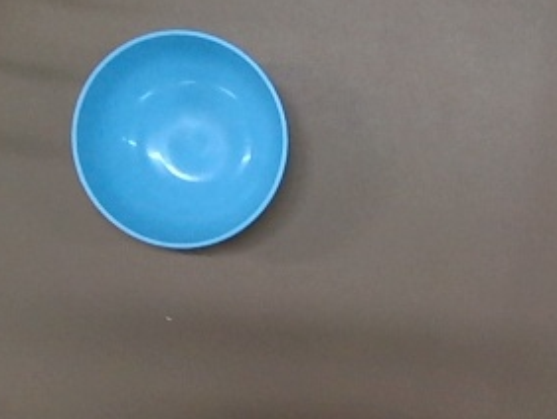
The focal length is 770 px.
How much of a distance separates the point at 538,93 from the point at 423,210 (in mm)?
111

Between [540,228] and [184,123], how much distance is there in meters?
0.25

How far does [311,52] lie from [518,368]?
0.26 metres

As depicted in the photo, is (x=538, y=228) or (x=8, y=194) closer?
(x=538, y=228)

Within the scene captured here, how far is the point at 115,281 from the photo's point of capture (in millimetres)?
547

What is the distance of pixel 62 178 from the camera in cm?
54.7

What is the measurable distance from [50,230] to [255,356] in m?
0.17

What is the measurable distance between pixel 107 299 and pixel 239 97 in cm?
17.0

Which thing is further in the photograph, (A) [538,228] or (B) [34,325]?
(B) [34,325]

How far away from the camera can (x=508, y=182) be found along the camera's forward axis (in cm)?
51.6

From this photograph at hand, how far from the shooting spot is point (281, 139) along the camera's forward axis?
49.1 cm

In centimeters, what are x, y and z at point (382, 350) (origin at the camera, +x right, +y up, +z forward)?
(7.3, -10.0, 53.0)

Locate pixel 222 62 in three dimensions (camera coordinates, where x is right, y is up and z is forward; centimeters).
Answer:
(-3.4, 9.2, 49.5)

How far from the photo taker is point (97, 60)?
1.774ft

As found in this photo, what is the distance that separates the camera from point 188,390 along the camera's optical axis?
21.48 inches

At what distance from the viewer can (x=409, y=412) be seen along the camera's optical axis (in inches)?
20.88

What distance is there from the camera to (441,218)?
0.52m

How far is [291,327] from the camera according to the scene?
53.6 cm

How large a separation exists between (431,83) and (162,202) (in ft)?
0.65

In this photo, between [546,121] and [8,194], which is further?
[8,194]

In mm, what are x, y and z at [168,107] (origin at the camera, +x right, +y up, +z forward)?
(-71, 66, 519)
